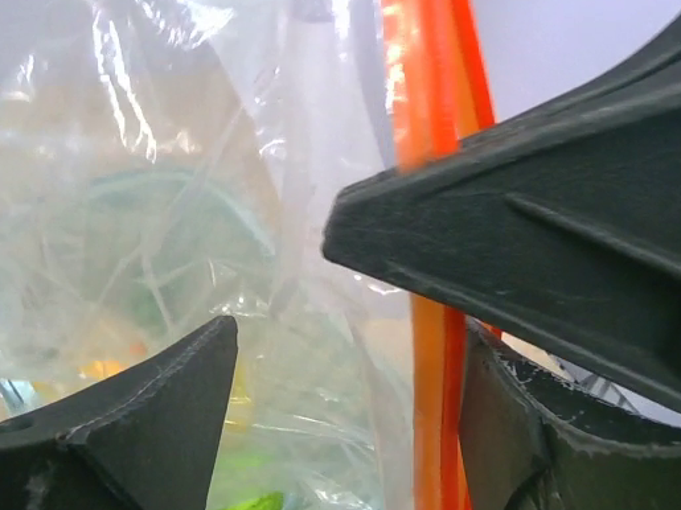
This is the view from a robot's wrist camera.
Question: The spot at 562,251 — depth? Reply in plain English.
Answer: Along the camera's viewing axis, the spot at 562,251 is 96mm out.

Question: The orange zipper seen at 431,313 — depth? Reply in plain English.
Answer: Along the camera's viewing axis, the orange zipper seen at 431,313 is 118mm out.

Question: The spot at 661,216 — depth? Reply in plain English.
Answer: Along the camera's viewing axis, the spot at 661,216 is 92mm out.

